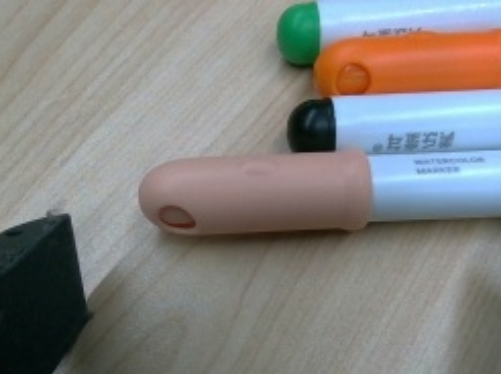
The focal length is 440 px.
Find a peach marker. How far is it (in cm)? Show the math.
Location: (404, 188)
Endpoints: (417, 155), (420, 218)
Apparent size = sqrt((420 - 417)^2 + (218 - 155)^2) = 63 px
Physical size: about 1.3 cm
Depth = focal length * physical size / apparent size = 440 * 1.3 / 63 = 9.1 cm
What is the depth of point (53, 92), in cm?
11.6
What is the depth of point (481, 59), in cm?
10.2
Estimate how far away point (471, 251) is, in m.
0.10
